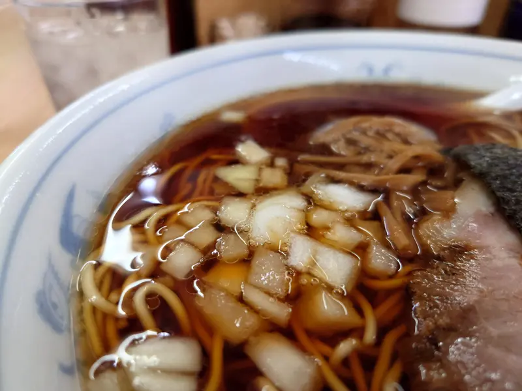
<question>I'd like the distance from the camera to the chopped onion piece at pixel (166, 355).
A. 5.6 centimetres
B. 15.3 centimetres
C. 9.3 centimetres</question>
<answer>B</answer>
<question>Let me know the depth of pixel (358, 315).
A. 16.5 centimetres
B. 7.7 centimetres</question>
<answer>A</answer>
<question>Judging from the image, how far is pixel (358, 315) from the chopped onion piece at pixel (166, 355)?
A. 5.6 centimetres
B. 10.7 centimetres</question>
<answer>A</answer>
